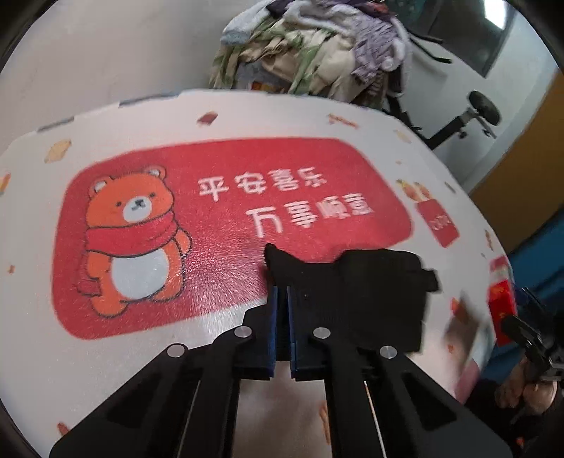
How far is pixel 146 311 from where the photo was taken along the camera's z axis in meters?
0.113

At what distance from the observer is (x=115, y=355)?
0.090 m

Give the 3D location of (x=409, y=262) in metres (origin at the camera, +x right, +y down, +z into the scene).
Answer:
(0.121, 0.026, 0.176)

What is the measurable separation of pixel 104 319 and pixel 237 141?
0.714ft

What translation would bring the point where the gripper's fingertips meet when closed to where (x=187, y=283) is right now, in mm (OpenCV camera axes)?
(-61, -2, 1)

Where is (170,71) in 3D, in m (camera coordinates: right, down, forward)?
(-0.468, -0.692, 0.637)

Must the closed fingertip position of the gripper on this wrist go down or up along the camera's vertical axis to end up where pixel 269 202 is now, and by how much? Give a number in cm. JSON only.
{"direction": "up", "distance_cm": 6.2}

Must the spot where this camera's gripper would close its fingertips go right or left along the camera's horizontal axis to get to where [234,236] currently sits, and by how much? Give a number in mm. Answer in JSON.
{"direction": "left", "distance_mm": 35}

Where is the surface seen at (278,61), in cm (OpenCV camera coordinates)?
(-0.7, -55.5, 53.5)

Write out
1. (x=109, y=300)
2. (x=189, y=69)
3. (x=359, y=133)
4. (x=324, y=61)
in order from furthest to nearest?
(x=189, y=69) > (x=324, y=61) > (x=359, y=133) > (x=109, y=300)

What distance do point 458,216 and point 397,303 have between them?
291mm

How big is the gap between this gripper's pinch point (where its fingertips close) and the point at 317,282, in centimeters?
3.4

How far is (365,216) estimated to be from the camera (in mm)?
215

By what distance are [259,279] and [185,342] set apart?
0.220 feet

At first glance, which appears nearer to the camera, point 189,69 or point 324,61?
point 324,61

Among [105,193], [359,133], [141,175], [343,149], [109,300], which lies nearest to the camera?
[109,300]

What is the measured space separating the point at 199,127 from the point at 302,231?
0.182m

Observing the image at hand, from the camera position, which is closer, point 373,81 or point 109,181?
point 109,181

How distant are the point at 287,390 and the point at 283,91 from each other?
2.462ft

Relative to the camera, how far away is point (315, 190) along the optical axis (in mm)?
215

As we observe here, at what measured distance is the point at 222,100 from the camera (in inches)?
11.35

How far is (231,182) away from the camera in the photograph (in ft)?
0.626

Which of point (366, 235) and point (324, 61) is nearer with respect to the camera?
point (366, 235)

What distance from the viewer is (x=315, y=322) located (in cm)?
8.8

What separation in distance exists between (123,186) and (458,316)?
1.239 feet

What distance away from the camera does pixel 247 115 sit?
0.892 ft

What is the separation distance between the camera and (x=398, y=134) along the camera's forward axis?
16.41 inches
